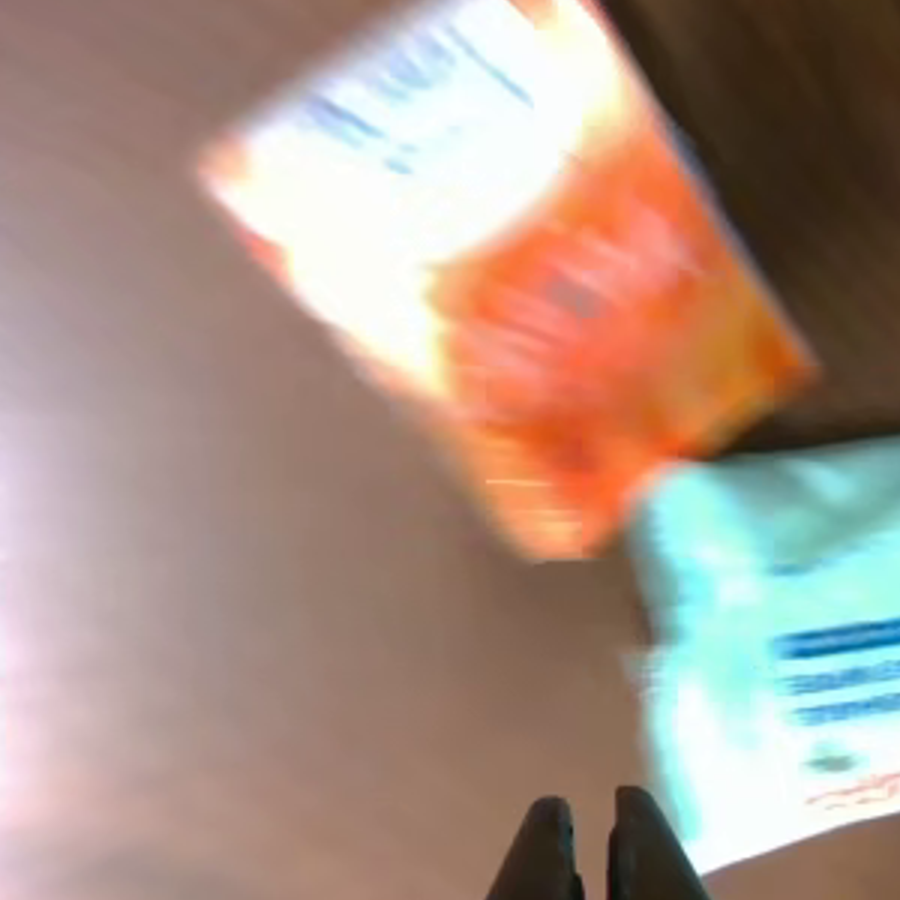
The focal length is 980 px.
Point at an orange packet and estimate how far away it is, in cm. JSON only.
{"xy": [457, 190], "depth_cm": 13.0}
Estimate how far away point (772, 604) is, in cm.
17.4
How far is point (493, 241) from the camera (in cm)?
13.3
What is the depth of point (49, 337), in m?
0.149
